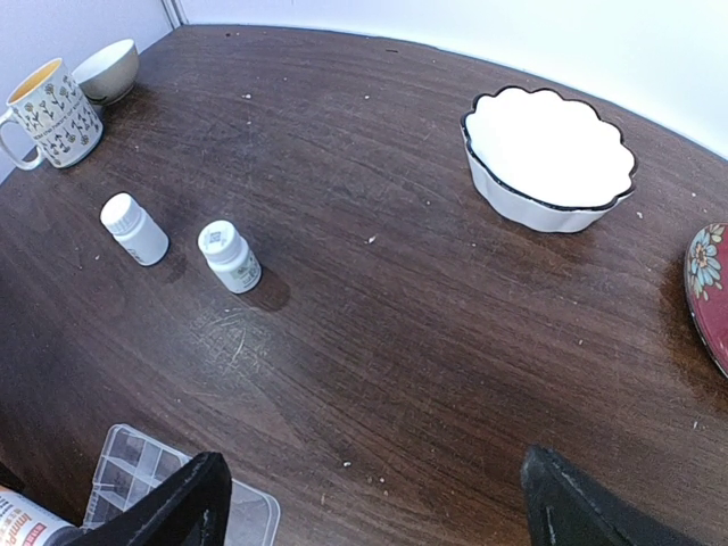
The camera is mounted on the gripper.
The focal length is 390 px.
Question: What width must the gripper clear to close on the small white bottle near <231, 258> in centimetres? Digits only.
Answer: 2.9

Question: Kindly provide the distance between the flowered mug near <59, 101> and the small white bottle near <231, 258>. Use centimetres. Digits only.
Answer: 33.7

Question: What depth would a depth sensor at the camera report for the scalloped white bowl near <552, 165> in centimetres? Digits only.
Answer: 28.6

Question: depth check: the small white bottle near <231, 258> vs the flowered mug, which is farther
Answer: flowered mug

